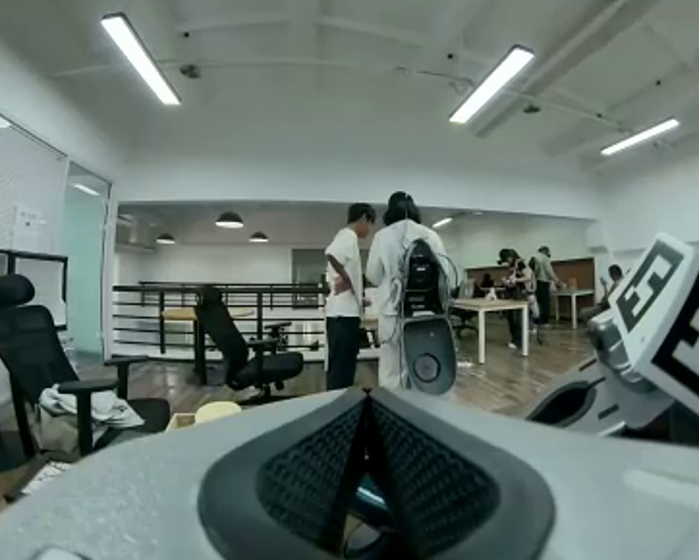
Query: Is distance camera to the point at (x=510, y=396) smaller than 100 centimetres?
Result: nope
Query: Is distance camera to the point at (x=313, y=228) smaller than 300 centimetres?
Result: nope
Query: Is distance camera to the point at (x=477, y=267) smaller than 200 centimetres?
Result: nope
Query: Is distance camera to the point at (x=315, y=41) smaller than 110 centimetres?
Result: nope
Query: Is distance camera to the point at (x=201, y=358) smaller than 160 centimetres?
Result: nope
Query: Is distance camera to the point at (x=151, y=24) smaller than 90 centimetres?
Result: nope
